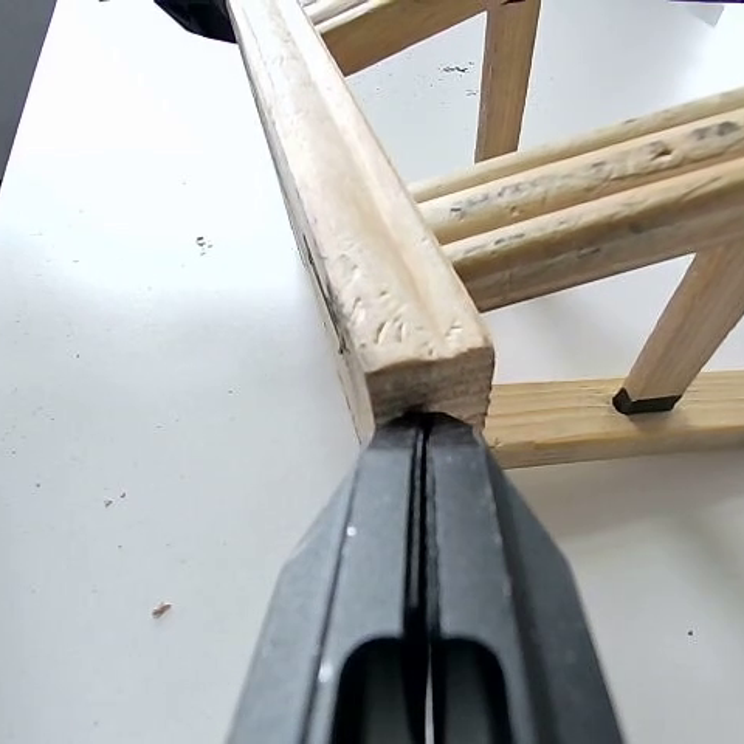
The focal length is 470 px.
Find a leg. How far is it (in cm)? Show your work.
Pixel: (504, 45)
Edge pixels: (483, 78), (528, 82)
Span in pixels = √((528 − 483)² + (82 − 78)²) = 45 px
True span ≈ 2.2 cm
Depth = focal length × true span ÷ span in pixels = 470 × 2.2 ÷ 45 = 23.0 cm
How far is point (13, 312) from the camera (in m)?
0.253
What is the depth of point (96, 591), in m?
0.179
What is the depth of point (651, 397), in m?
0.206
